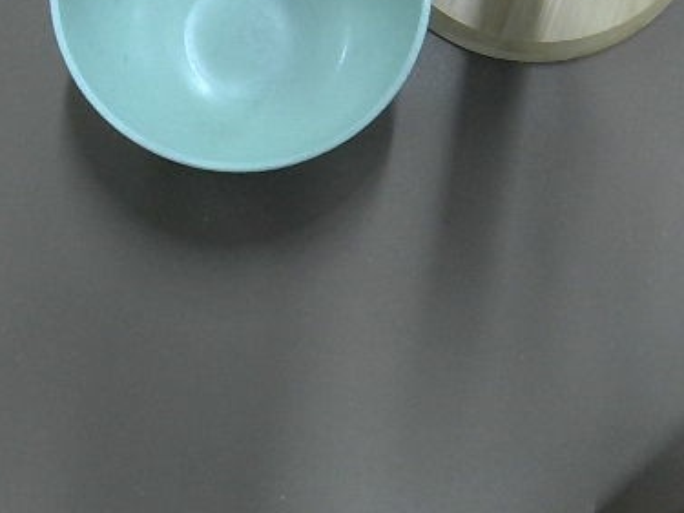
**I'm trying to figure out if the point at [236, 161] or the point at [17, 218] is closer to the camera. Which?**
point at [236, 161]

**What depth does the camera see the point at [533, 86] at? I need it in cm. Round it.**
35

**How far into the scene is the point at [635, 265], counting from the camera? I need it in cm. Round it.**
35

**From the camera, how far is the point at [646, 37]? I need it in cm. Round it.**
35

